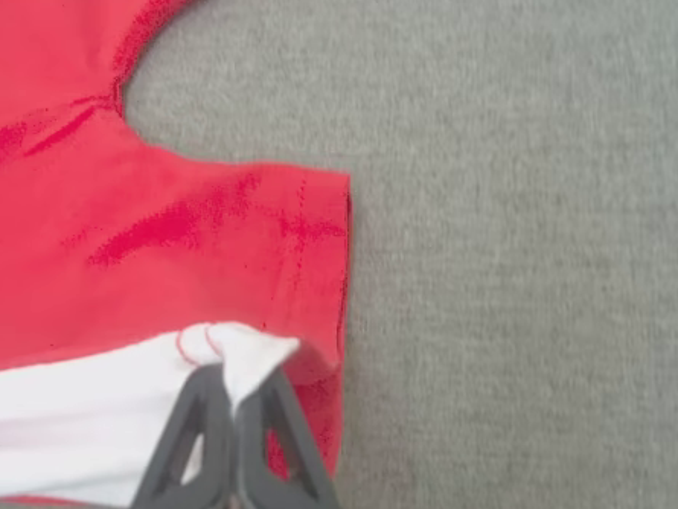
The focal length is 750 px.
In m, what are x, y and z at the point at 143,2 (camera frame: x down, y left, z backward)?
(-0.086, 0.068, -0.265)

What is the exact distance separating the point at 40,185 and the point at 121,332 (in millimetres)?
68

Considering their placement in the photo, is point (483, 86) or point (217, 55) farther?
point (217, 55)

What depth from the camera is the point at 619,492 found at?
17.9 cm

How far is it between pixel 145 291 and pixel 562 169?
124 millimetres

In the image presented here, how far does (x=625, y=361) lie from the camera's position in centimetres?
19.2

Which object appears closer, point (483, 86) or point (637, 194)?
point (637, 194)

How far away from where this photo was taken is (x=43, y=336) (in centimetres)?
21.9

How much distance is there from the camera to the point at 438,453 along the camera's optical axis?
0.191 m

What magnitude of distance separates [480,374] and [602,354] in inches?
1.19

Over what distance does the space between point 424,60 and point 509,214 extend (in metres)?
0.061

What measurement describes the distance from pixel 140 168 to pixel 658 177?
150mm

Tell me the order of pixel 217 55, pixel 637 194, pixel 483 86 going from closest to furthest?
pixel 637 194 < pixel 483 86 < pixel 217 55

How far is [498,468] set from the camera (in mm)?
187

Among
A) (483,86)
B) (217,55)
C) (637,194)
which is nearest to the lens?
(637,194)

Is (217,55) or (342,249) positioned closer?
(342,249)

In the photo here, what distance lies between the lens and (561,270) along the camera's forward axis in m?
0.206

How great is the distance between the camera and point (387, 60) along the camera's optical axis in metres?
0.248

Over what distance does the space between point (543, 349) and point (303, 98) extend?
0.110 meters

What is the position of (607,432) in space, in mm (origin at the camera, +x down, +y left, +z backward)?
(44, -66, -186)

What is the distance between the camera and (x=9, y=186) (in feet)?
0.814

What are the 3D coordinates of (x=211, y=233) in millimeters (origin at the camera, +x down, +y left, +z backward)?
(-6, 39, -225)

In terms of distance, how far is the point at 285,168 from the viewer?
0.752 feet
